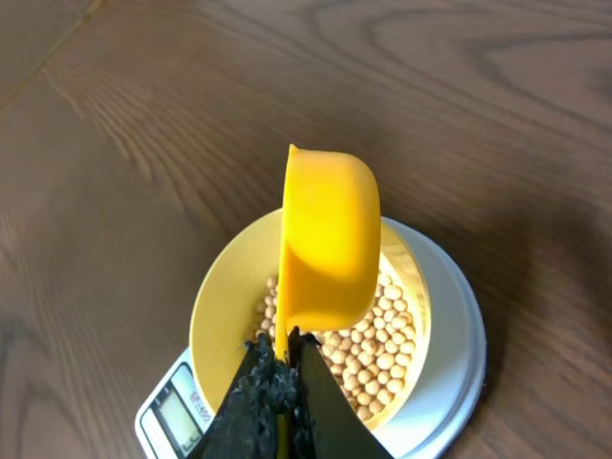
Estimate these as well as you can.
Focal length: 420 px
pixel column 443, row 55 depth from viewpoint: 34 centimetres
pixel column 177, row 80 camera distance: 49 centimetres
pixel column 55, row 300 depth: 39 centimetres
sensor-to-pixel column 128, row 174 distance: 44 centimetres
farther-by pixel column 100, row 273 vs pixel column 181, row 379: 11 centimetres
